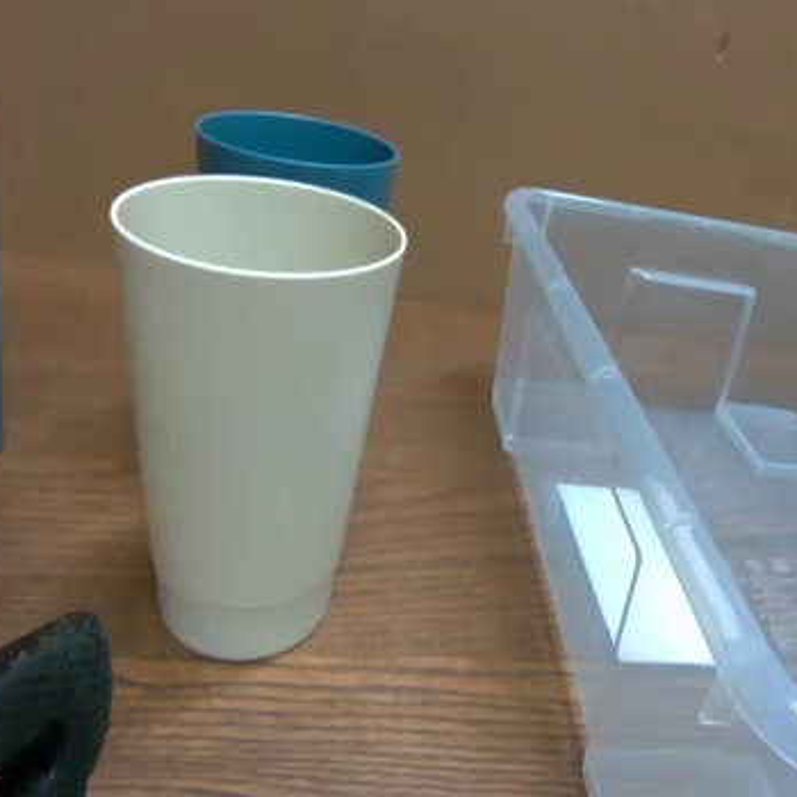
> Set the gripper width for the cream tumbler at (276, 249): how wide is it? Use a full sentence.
To fit around the cream tumbler at (276, 249), the fingers should spread 7.3 cm.
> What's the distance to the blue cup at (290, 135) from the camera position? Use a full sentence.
From the viewpoint of this photo, the blue cup at (290, 135) is 35.4 cm away.
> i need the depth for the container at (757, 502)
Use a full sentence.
The container at (757, 502) sits 44.7 cm from the camera.
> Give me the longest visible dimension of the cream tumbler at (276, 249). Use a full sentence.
The maximum extent of the cream tumbler at (276, 249) is roughly 17.7 cm.
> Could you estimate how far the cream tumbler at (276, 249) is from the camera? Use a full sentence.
The camera's distance to the cream tumbler at (276, 249) comes out to 26.9 cm.
